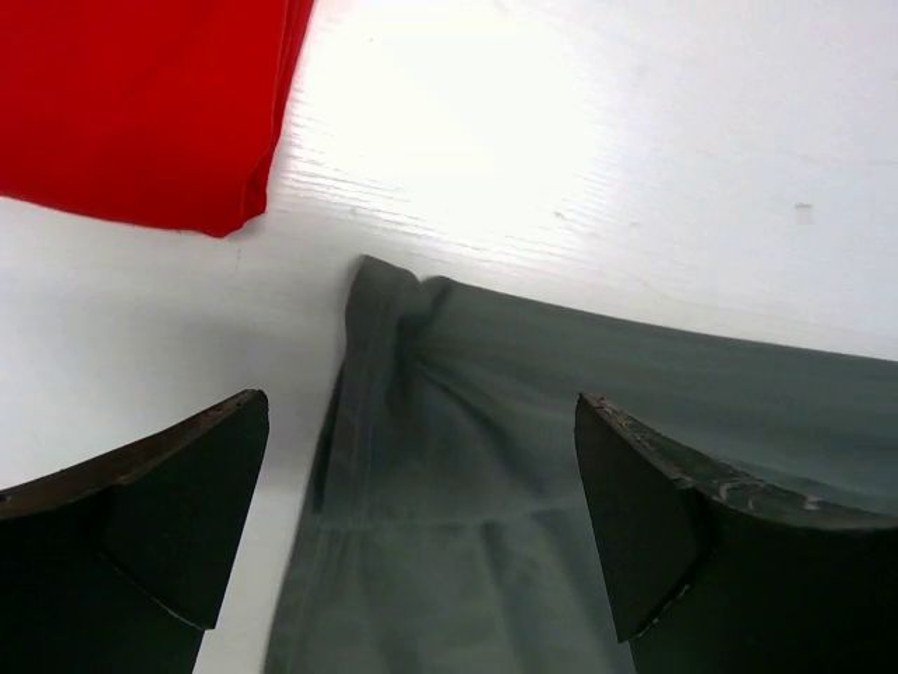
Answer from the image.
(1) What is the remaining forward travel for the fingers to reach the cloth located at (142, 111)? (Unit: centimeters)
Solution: 8.5 cm.
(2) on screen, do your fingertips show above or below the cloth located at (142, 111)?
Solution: The fingertips appear below the cloth located at (142, 111) in the frame.
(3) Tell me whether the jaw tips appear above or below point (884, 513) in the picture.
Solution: In the picture, the jaw tips are above point (884, 513).
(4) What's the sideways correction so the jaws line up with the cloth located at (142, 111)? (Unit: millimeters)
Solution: Probably 90 mm left.
